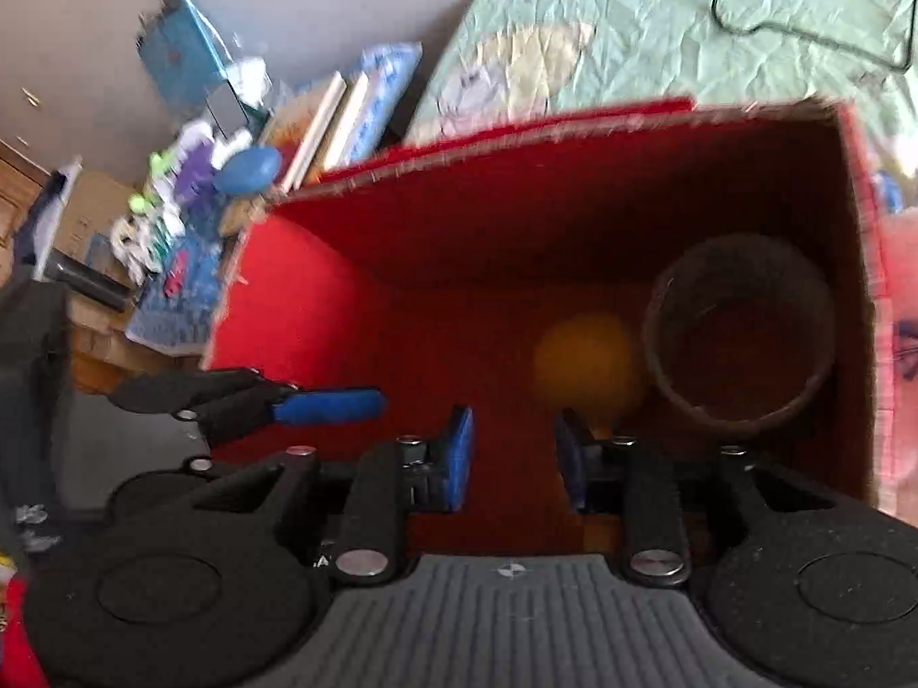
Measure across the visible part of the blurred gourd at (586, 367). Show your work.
Physical span ≈ 5.2 cm
Edges: (580, 314), (594, 426)
Span in pixels = √((594 − 580)² + (426 − 314)²) = 113 px
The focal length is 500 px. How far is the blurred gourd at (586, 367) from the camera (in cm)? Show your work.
Distance = focal length × physical span / span in pixels = 500 × 5.2 / 113 = 23.0 cm
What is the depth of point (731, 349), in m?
0.231
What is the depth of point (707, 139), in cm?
15.8
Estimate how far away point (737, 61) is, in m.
0.310
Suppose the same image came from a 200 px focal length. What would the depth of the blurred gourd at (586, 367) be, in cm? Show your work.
Distance = focal length × physical span / span in pixels = 200 × 5.2 / 113 = 9.2 cm
